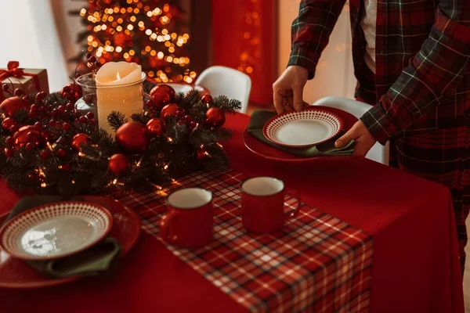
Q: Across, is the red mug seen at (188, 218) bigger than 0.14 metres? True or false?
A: false
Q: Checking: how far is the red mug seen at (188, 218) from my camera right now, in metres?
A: 1.498 metres
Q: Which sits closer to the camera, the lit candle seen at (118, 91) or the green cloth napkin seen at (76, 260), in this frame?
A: the green cloth napkin
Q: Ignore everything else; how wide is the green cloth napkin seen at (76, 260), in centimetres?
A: 19.8 centimetres
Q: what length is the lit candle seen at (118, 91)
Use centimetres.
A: 16.0 centimetres
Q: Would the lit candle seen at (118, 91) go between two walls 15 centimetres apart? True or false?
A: true
